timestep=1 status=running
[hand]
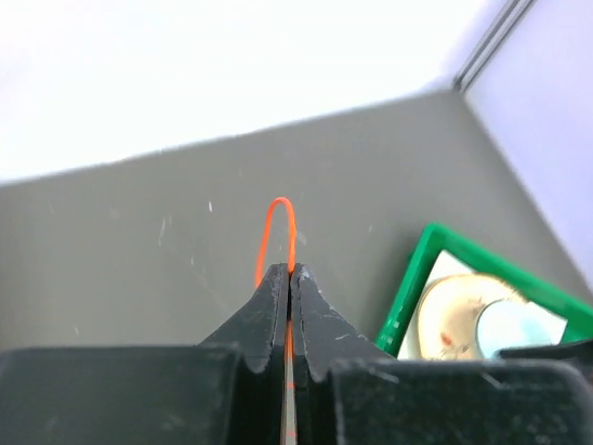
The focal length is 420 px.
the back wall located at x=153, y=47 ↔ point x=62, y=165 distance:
241 mm
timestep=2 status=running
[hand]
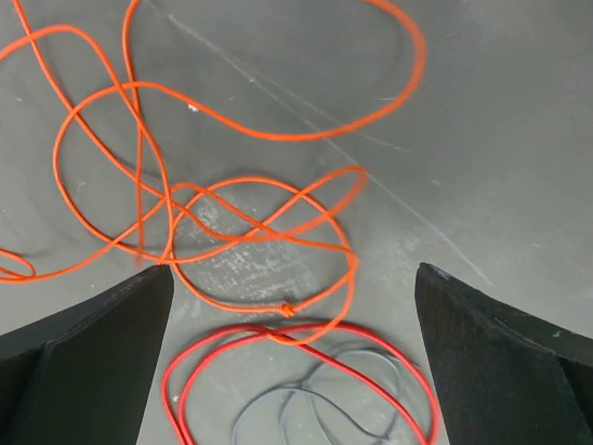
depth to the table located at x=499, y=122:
165 mm
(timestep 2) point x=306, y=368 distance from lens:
217 mm
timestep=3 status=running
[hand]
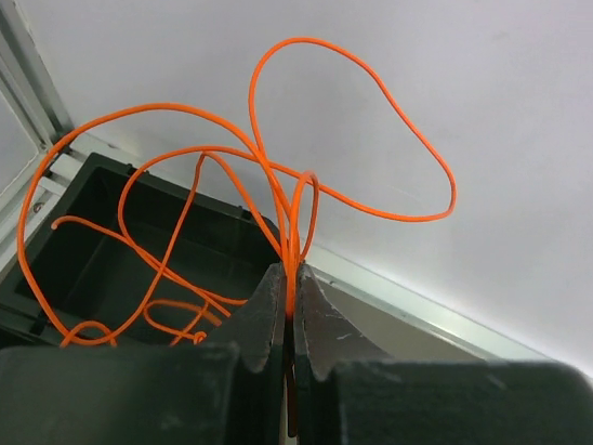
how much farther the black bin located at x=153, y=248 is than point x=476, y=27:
186 mm
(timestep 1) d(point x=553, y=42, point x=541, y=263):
366 mm
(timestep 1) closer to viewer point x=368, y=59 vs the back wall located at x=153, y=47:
the back wall located at x=153, y=47
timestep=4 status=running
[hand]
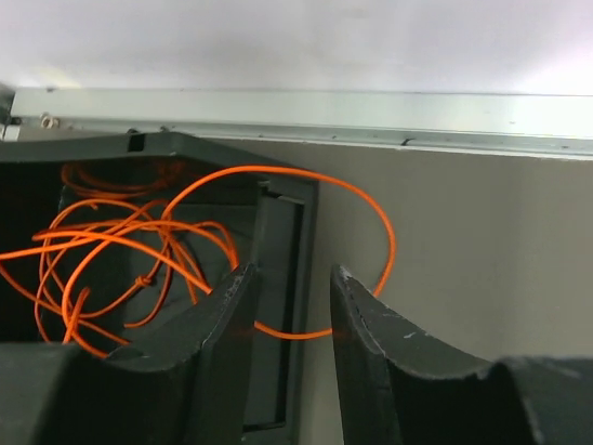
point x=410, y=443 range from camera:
53 mm
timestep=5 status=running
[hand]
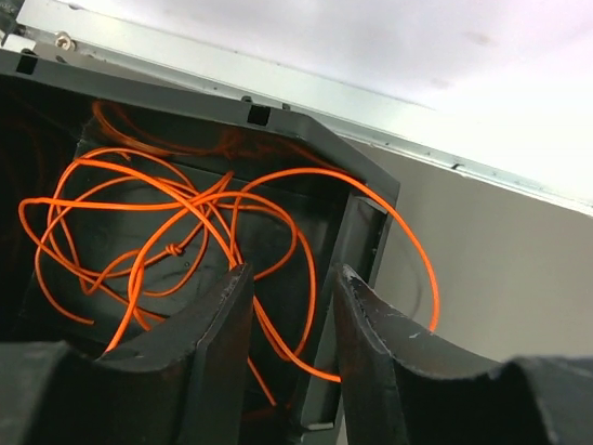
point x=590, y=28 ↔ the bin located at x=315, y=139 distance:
101 mm
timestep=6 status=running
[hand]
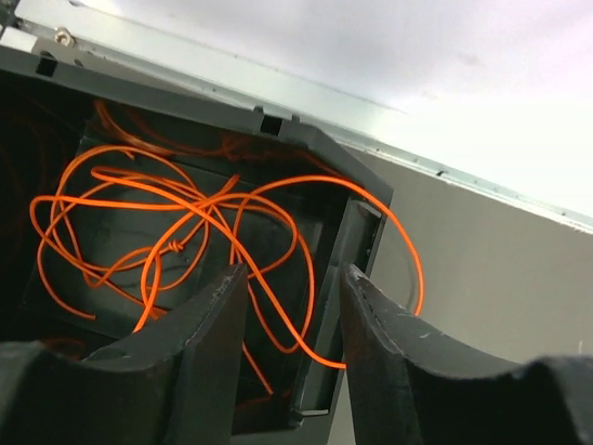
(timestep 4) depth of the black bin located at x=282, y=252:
175 mm
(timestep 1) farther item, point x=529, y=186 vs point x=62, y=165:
point x=529, y=186
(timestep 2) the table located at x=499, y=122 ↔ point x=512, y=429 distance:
120 mm
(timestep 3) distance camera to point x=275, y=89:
260 mm
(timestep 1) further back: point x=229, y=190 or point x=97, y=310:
point x=229, y=190
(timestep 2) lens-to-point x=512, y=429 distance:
84 mm
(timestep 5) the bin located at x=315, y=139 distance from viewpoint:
146 mm
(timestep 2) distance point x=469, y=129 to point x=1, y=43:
195 mm
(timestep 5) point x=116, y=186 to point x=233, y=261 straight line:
79 mm
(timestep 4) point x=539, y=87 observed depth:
192 mm
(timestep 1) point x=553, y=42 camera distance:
698 mm
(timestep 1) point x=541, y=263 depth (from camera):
710 mm
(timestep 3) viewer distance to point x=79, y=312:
335 mm
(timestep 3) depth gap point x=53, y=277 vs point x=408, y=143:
52 mm
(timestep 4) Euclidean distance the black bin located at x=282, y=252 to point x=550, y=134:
130 mm
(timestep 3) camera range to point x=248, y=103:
283 mm
